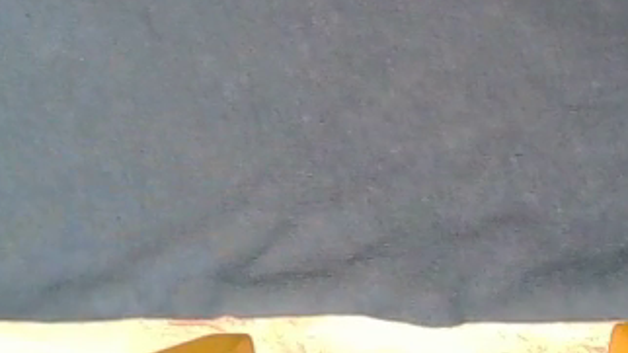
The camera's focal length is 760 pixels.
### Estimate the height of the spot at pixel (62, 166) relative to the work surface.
The spot at pixel (62, 166) is 0 millimeters above the work surface.

